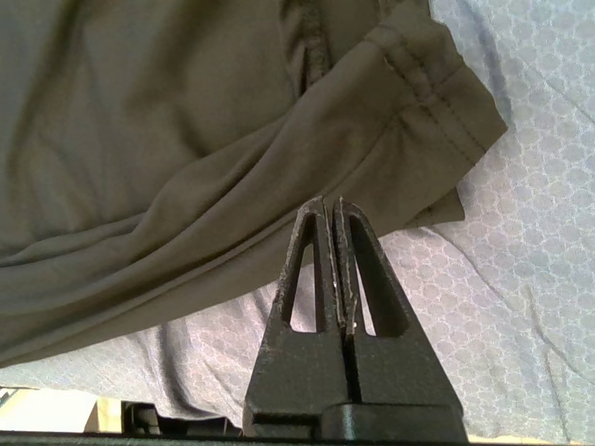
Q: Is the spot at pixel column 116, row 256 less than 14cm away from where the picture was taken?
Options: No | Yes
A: No
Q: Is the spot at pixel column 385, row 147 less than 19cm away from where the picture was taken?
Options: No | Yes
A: Yes
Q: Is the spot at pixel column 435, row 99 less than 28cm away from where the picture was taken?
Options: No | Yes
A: Yes
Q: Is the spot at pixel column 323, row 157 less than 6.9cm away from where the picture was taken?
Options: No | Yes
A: No
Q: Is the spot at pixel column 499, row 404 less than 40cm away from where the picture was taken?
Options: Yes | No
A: Yes
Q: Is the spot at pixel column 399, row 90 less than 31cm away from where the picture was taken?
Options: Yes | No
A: Yes
